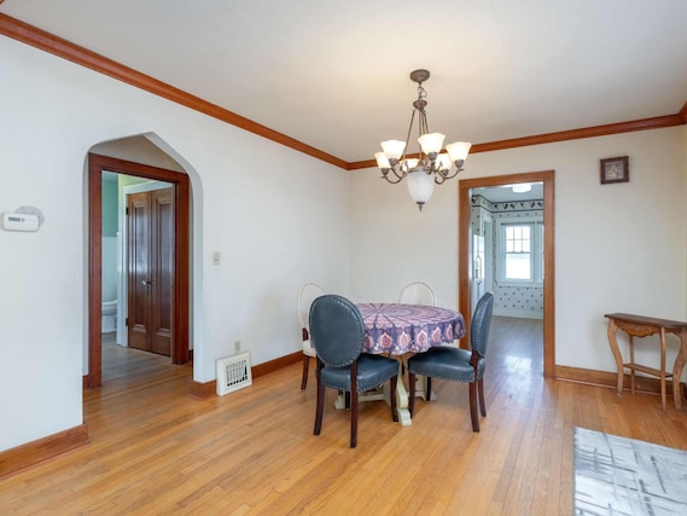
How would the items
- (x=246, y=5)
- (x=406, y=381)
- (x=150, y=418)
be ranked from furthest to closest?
1. (x=406, y=381)
2. (x=150, y=418)
3. (x=246, y=5)

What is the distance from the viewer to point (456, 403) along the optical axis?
3.09 meters

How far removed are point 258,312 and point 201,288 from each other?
0.71m

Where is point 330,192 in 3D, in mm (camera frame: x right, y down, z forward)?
(-166, -845, 4849)

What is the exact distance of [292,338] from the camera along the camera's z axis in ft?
13.9

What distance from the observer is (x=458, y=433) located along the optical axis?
2.56m

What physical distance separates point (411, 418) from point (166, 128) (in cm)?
288

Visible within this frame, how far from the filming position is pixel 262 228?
3.83 metres

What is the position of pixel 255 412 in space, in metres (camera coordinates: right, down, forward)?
(-0.69, 1.21, 2.95)

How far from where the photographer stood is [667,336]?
3.23m

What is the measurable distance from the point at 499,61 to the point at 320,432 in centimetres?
275

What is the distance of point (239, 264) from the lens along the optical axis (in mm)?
3568

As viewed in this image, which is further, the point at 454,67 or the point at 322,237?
the point at 322,237

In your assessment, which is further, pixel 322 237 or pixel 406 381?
pixel 322 237

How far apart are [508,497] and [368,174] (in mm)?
3930

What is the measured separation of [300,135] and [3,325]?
290 cm

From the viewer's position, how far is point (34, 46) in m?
2.23

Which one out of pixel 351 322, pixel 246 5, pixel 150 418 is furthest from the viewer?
pixel 150 418

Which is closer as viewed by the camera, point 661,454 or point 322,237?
point 661,454

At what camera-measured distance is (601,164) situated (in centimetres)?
356

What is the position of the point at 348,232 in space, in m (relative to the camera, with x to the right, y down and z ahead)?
(0.07, -0.35, 5.18)

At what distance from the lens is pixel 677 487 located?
6.27 feet

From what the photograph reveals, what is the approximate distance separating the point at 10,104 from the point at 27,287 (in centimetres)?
102
